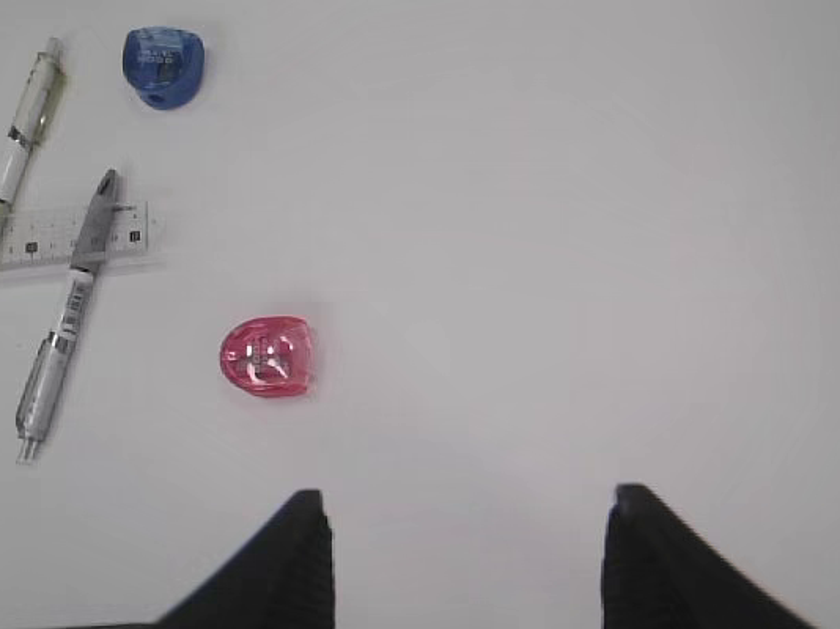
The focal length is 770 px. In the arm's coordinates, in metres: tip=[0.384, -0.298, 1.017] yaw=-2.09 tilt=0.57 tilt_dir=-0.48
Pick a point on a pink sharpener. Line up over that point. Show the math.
Pink sharpener: pixel (265, 359)
Going straight down, the gripper lands at: (466, 473)
Gap right in the picture ≈ -0.094 m
Gap up in the picture ≈ 0.053 m
Picture right, in the arm's axes = (cos(yaw), sin(yaw)) = (cos(-2.09), sin(-2.09)) = (-0.496, -0.868)
Picture up, in the arm's axes = (-sin(yaw), cos(yaw)) = (0.868, -0.496)
Move = gap right * picture right + gap up * picture up = -0.094 * (-0.496, -0.868) + 0.053 * (0.868, -0.496) = (0.093, 0.055) m
Goal = tip + move = (0.384, -0.298) + (0.093, 0.055) = (0.477, -0.243) m
Length of the move = sqrt(0.093^2 + 0.055^2) = 0.108 m
Lined up before moving (within 0.02 m)? 0.108 >= 0.02, so no
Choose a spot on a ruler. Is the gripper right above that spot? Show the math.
Ruler: pixel (36, 236)
Going straight down, the gripper lands at: (466, 473)
Gap right in the picture ≈ -0.209 m
Gap up in the picture ≈ 0.116 m
Picture right, in the arm's axes = (cos(yaw), sin(yaw)) = (cos(-2.09), sin(-2.09)) = (-0.496, -0.868)
Picture up, in the arm's axes = (-sin(yaw), cos(yaw)) = (0.868, -0.496)
Move = gap right * picture right + gap up * picture up = -0.209 * (-0.496, -0.868) + 0.116 * (0.868, -0.496) = (0.204, 0.124) m
Goal = tip + move = (0.384, -0.298) + (0.204, 0.124) = (0.588, -0.174) m
Length of the move = sqrt(0.204^2 + 0.124^2) = 0.239 m
Lined up (within 0.02 m)? 0.239 >= 0.02, so no
